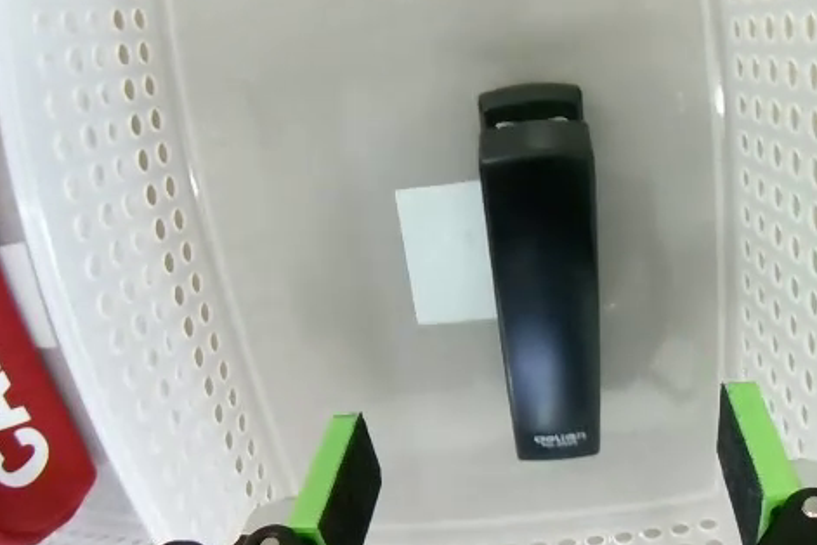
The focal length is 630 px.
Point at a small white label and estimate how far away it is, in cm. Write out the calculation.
Pixel: (441, 254)
Edge pixels: (437, 186), (456, 323)
Size in pixels = sqrt((456 - 437)^2 + (323 - 186)^2) = 138 px
Real size ≈ 5.0 cm
Depth = focal length * real size / size in pixels = 630 * 5.0 / 138 = 22.8 cm
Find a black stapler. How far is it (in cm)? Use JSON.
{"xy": [540, 269], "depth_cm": 16.6}
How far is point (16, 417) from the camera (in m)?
0.220
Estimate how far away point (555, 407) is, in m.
0.186
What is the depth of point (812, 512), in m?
0.083
